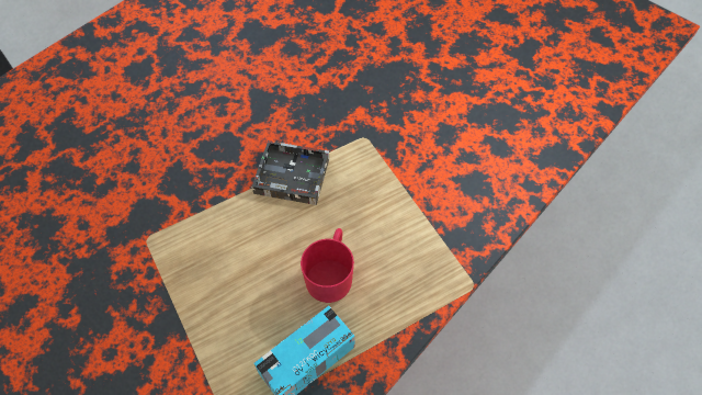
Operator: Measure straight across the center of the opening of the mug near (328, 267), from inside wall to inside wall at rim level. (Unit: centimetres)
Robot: 7.6
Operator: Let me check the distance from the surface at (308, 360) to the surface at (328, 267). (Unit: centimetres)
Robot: 17.6
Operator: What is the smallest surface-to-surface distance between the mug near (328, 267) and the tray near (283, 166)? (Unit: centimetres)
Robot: 8.1
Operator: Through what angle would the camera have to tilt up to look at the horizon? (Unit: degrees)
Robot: 58
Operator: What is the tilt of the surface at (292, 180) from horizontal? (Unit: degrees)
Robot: 0
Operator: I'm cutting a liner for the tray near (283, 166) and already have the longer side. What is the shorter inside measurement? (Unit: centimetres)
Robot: 9.0
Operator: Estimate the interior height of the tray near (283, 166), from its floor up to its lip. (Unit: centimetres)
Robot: 1.8
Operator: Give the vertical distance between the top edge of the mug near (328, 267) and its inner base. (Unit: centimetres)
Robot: 6.6
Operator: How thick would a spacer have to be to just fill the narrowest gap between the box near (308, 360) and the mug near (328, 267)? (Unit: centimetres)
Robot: 2.3
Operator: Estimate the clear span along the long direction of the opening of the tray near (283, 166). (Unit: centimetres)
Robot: 10.2
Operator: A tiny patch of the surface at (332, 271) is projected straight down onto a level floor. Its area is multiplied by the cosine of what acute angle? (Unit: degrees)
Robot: 0
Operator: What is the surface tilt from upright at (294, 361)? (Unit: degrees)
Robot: 90
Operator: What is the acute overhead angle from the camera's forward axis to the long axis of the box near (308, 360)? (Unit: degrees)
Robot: 51
